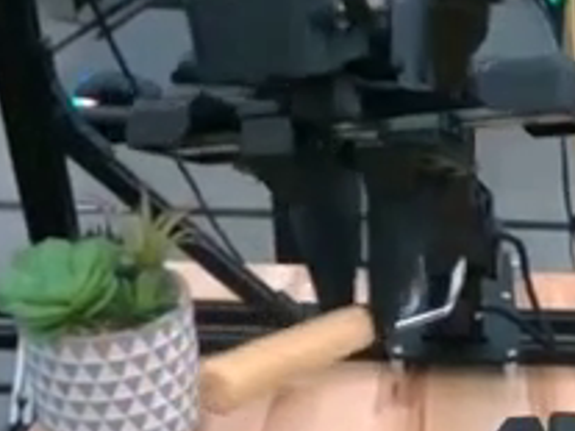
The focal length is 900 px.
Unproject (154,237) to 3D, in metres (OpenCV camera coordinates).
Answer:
(-0.101, 0.019, 0.749)

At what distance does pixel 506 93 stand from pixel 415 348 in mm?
562

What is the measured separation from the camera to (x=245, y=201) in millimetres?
3286

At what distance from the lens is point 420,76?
33.7 centimetres

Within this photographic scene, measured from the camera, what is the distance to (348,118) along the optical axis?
0.334 metres

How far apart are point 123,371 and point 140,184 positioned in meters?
0.187

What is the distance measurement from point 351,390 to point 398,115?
0.514 metres

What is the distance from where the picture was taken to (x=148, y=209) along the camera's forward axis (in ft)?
2.488

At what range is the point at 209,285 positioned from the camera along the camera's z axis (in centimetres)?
97.0

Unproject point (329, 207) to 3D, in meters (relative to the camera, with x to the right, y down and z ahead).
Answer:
(0.017, -0.003, 0.348)

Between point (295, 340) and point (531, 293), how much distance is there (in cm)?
58.6

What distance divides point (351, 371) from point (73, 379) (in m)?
0.257

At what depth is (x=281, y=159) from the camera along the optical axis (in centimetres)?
34.5

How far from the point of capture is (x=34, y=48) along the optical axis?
30.79 inches

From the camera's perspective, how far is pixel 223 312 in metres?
0.916

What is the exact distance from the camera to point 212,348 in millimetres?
879

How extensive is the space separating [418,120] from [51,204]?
1.818 feet

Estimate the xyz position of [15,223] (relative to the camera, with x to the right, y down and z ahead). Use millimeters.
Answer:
(-864, 38, 3167)
